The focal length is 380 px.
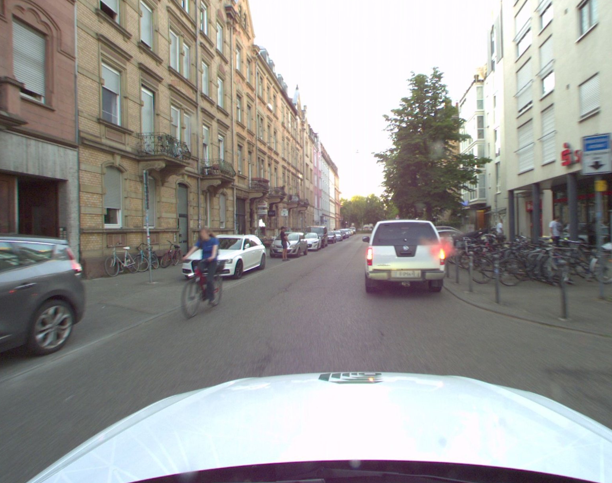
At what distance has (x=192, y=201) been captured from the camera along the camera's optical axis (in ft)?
66.2

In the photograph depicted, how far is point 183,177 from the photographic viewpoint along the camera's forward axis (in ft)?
62.8

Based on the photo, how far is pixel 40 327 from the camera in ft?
17.9

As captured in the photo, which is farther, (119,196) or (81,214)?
(119,196)

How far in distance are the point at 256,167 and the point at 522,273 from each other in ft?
81.6

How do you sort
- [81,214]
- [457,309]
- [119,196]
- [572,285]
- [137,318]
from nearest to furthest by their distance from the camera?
[457,309] → [137,318] → [572,285] → [81,214] → [119,196]

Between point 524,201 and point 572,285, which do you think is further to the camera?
point 524,201

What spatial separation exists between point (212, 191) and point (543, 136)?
17.1 m

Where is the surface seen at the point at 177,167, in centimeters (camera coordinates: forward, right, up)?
(1701, -538, 318)

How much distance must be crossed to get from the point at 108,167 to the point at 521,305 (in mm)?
13719

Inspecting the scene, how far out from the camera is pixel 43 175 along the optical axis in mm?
11313

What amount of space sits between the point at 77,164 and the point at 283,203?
2802 centimetres

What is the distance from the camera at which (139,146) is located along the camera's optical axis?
51.1 feet

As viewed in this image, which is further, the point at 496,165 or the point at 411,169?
the point at 496,165

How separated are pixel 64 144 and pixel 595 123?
16.3m

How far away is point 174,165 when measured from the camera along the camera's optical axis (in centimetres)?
1697

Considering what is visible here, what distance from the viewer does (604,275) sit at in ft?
27.3

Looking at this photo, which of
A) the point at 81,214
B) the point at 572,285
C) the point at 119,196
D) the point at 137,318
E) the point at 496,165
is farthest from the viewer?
the point at 496,165

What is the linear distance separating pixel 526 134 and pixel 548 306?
13.4m

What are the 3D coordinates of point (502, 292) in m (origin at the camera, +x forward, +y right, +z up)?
(8.09, 4.37, -1.11)

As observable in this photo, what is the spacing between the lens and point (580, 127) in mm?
12166

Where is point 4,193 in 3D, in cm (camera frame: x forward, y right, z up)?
(1068, -761, 125)

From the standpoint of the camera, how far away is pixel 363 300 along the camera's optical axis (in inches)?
324
